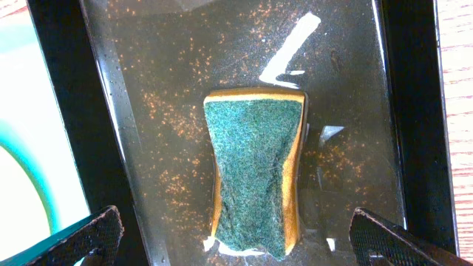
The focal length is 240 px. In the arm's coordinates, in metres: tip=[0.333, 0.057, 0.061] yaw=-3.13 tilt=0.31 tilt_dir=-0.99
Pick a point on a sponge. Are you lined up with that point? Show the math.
Sponge: pixel (254, 174)
Spot straight below the gripper: (245, 186)
Offset right in the picture ≈ 0.005 m
Offset up in the picture ≈ 0.008 m
Picture right, in the arm's axes = (cos(yaw), sin(yaw)) = (cos(-3.13), sin(-3.13)) = (-1.000, -0.012)
Picture up, in the arm's axes = (-sin(yaw), cos(yaw)) = (0.012, -1.000)
Move = offset right * picture right + offset up * picture up = 0.005 * (-1.000, -0.012) + 0.008 * (0.012, -1.000) = (-0.005, -0.008) m
New position = tip + move = (0.333, 0.057) + (-0.005, -0.008) = (0.328, 0.049) m
Distance to move = sqrt((-0.005)^2 + (-0.008)^2) = 0.009 m
Lined up (within 0.02 m)? 0.009 < 0.02, so yes
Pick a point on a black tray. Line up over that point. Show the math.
Black tray: pixel (403, 111)
Spot straight below the gripper: (245, 186)
Offset right in the picture ≈ 0.082 m
Offset up in the picture ≈ 0.040 m
Picture right, in the arm's axes = (cos(yaw), sin(yaw)) = (cos(-3.13), sin(-3.13)) = (-1.000, -0.012)
Picture up, in the arm's axes = (-sin(yaw), cos(yaw)) = (0.012, -1.000)
Move = offset right * picture right + offset up * picture up = 0.082 * (-1.000, -0.012) + 0.040 * (0.012, -1.000) = (-0.082, -0.041) m
New position = tip + move = (0.333, 0.057) + (-0.082, -0.041) = (0.251, 0.016) m
Distance to move = sqrt((-0.082)^2 + (-0.041)^2) = 0.092 m
Lined up before the move (within 0.02 m)? 0.092 >= 0.02, so no
